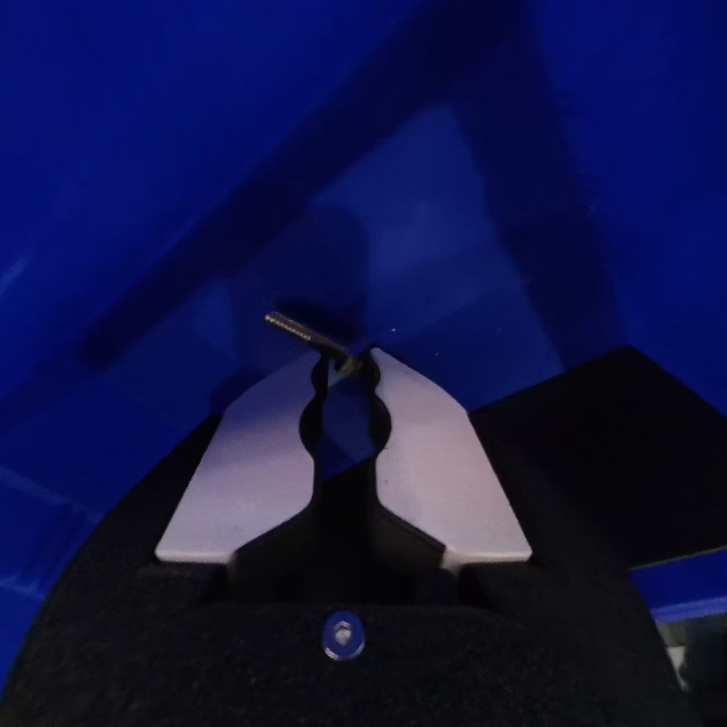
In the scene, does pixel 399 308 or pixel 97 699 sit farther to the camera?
pixel 399 308

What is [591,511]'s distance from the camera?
4.34 inches

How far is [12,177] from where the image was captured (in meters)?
0.046

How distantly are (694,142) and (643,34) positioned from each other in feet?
0.067

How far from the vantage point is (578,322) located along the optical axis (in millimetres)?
137

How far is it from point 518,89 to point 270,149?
6.6cm

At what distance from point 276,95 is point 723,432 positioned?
15.0cm

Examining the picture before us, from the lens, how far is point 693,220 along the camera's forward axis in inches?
3.18

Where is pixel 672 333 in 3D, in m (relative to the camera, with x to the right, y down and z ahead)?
(0.091, -0.008, 0.113)

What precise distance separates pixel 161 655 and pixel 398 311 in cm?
11.4

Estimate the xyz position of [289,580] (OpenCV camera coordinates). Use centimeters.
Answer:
(-3.3, 9.6, 15.3)

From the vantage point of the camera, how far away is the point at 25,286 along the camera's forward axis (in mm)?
63

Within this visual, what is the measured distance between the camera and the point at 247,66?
63 mm

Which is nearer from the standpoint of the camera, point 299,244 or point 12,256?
point 12,256

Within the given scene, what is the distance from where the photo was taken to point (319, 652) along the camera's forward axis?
45 mm

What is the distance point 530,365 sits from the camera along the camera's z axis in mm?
149

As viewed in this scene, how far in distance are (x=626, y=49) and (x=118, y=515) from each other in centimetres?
12.8

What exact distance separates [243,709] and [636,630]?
5.5 cm

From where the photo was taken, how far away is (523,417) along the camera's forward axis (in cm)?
14.7

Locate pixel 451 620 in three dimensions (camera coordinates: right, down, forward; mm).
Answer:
(12, 36, 49)
